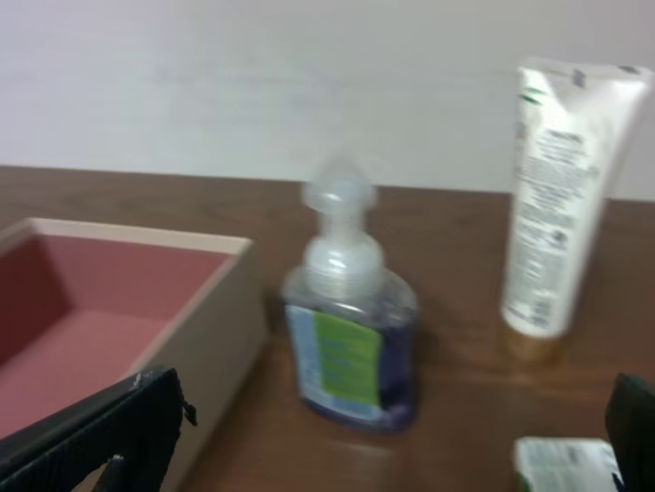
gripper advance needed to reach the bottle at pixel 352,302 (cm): 12.7
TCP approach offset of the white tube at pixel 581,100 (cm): 19.0
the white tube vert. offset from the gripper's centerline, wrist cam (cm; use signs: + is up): +4.1
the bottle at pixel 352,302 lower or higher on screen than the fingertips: higher
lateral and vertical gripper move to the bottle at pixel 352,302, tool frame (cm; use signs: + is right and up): -2.0, -5.3
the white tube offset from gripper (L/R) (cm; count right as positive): +10.8
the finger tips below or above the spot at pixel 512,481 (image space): above
